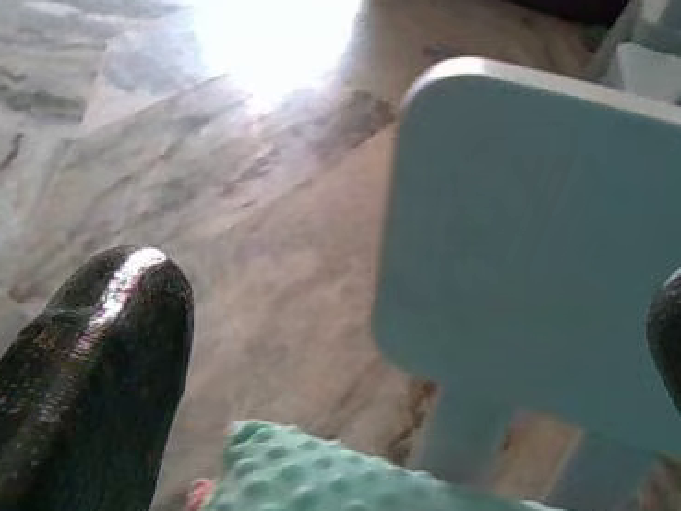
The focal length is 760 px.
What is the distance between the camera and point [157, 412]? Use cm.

9.1

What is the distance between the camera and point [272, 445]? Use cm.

44.7

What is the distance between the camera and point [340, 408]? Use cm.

98.6

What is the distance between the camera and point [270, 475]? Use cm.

42.6

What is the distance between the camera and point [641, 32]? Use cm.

132.5

